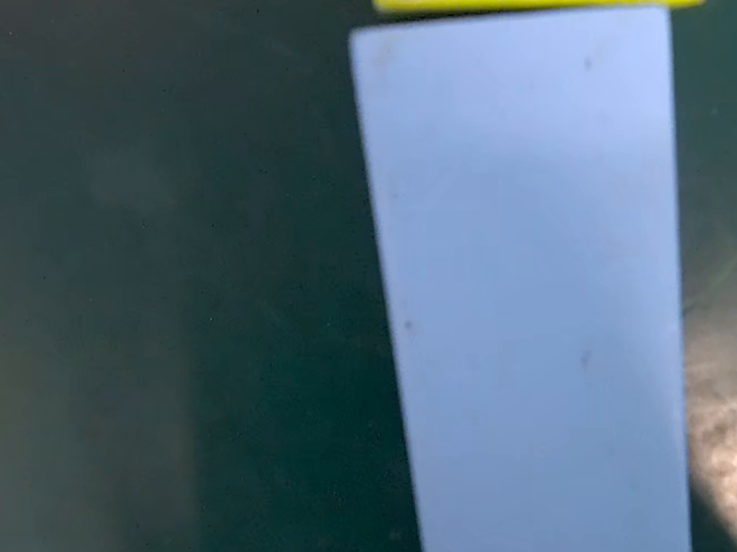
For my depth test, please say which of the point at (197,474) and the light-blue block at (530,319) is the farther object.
the point at (197,474)

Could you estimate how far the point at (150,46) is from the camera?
approximately 8.1 cm

